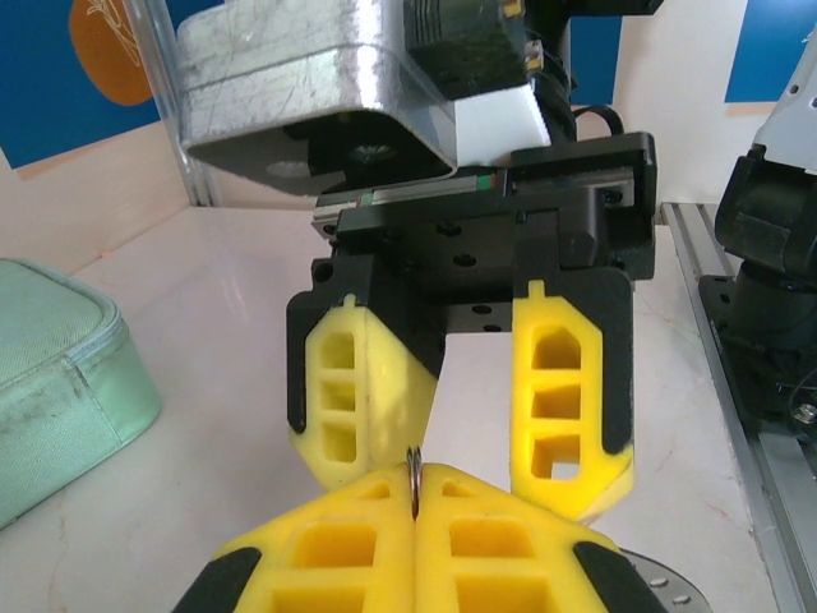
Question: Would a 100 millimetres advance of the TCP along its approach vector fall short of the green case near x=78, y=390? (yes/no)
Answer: yes

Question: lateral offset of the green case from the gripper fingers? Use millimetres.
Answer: 216 millimetres left

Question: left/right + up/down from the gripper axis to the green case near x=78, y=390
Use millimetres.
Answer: 216 millimetres left, then 116 millimetres down

